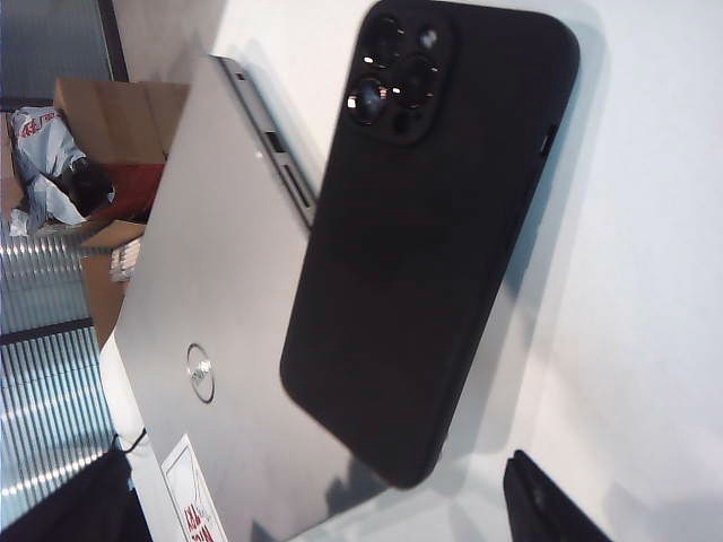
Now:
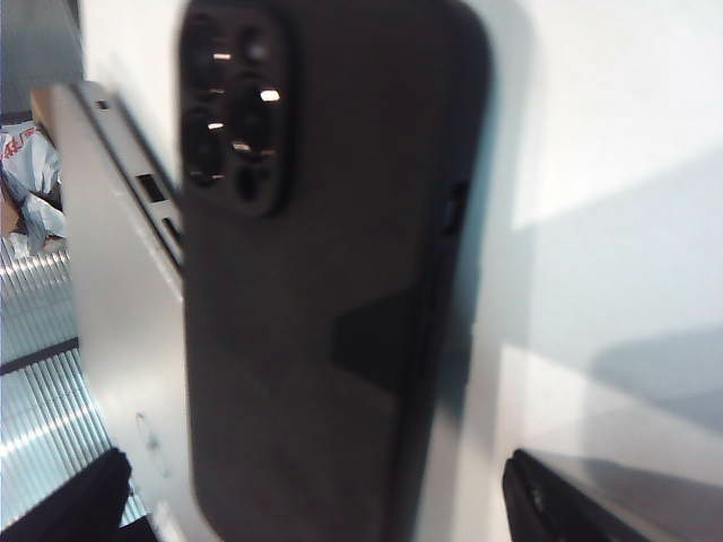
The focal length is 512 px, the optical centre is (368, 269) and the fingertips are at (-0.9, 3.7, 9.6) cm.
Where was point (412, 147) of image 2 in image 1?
[529, 101]
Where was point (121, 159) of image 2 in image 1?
[255, 118]
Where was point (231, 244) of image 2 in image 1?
[375, 166]
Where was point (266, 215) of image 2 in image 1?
[413, 143]
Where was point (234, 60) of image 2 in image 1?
[408, 45]
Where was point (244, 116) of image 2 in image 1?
[409, 80]
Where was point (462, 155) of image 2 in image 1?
[557, 109]
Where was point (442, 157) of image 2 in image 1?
[547, 107]
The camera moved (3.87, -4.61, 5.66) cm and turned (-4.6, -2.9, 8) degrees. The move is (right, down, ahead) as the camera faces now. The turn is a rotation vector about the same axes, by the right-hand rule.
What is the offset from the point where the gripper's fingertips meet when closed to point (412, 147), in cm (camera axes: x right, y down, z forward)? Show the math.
Same point in image 1: (529, 101)
Lens distortion: small
Without the rotation = (529, 101) rotated by (4.6, 2.9, -8) degrees = (534, 27)
Parallax in x = 534 - 412 = 122 px
Pixels from centre = 534 - 368 = 166 px
Depth = (focal length * move right - pixels from centre * move ahead) / parallax = (512 * 3.87 - 166 * 5.66) / 122 = (1981.44 - 939.56) / 122 = 1041.88 / 122 = 8.5 cm
Right of the camera = (x - centre x) * depth / focal length = (412 - 368) * 8.5 / 512 = 0.7 cm
Down from the camera = (y - centre y) * depth / focal length = (147 - 269) * 8.5 / 512 = -2.0 cm
Offset = (right, down, depth) - fingertips = (0.7, -2.0, 8.5) - (-0.9, 3.7, 9.6) = (1.6, -5.7, -1.1) cm
If I closed now, would that point be between the fingertips? no
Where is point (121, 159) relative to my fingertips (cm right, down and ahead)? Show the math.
Same point in image 1: (255, 118)
Lens distortion: small
Without the rotation = (255, 118) rotated by (4.6, 2.9, -8) degrees = (256, 90)
Parallax in x = 256 - 121 = 135 px
Pixels from centre = 256 - 368 = -112 px
Depth = (focal length * move right - pixels from centre * move ahead) / parallax = (512 * 3.87 - (-112) * 5.66) / 135 = (1981.44 - (-633.92)) / 135 = 2615.36 / 135 = 19.4 cm
Right of the camera = (x - centre x) * depth / focal length = (121 - 368) * 19.4 / 512 = -9.4 cm
Down from the camera = (y - centre y) * depth / focal length = (159 - 269) * 19.4 / 512 = -4.2 cm
Offset = (right, down, depth) - fingertips = (-9.4, -4.2, 19.4) - (-0.9, 3.7, 9.6) = (-8.5, -7.9, 9.8) cm
If I closed now, would that point be between the fingertips? no
